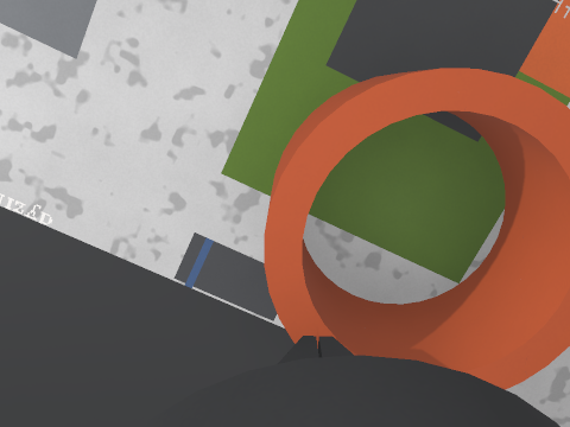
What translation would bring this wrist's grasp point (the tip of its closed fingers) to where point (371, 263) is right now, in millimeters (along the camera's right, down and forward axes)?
(24, -21, 46)

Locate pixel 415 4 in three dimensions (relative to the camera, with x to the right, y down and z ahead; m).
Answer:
(0.043, -0.069, 0.160)

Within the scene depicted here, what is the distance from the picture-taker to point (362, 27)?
162 mm

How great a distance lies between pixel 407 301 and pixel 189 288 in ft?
0.28

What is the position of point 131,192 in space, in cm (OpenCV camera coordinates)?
(-5.6, -0.8, 17.8)

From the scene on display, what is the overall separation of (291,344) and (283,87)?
0.10 m

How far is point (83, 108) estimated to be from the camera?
17.0 cm

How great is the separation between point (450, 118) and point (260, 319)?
0.10 m

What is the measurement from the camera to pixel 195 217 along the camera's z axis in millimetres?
180

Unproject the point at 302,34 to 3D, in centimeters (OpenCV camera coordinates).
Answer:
(0.6, -6.0, 16.3)

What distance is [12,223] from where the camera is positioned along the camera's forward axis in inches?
7.14

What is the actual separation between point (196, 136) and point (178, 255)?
0.149 feet

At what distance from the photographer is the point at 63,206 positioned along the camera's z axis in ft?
0.59

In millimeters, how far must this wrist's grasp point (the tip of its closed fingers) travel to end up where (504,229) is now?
88

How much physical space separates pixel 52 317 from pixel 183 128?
91 millimetres

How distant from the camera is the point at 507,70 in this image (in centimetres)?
16.5

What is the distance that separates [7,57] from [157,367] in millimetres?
126

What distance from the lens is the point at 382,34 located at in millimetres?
163

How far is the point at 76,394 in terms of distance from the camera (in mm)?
200

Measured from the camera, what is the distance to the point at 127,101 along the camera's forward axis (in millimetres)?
169
